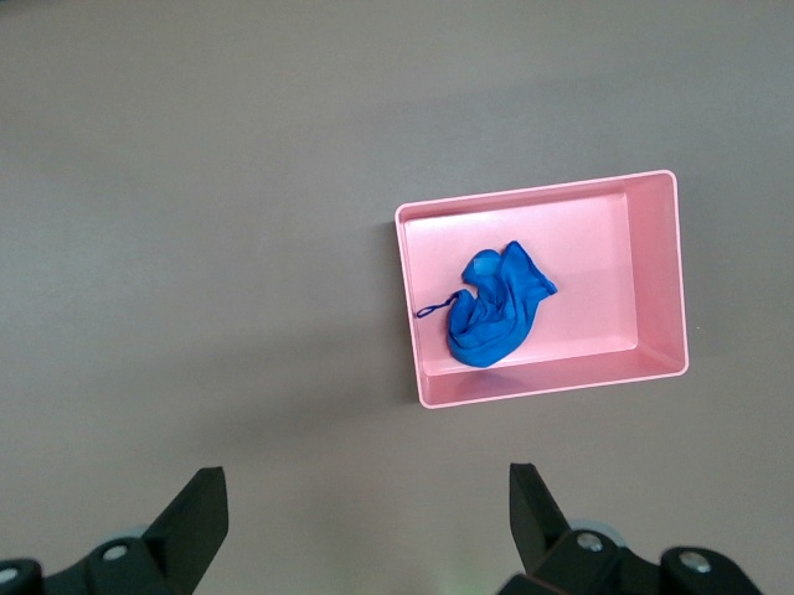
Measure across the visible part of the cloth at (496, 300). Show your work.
Actual size: about 15.8 cm
Endpoints: (449, 348), (534, 263)
Size in pixels = sqrt((534 - 449)^2 + (348 - 263)^2) = 120 px
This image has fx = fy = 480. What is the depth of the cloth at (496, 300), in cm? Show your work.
Distance from the camera = focal length * actual size / size in pixels = 480 * 15.8 / 120 = 63.2 cm
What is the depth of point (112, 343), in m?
0.659
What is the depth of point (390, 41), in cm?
61.1
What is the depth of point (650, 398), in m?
0.669
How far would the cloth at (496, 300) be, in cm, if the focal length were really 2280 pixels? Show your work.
Distance from the camera = focal length * actual size / size in pixels = 2280 * 15.8 / 120 = 300.2 cm
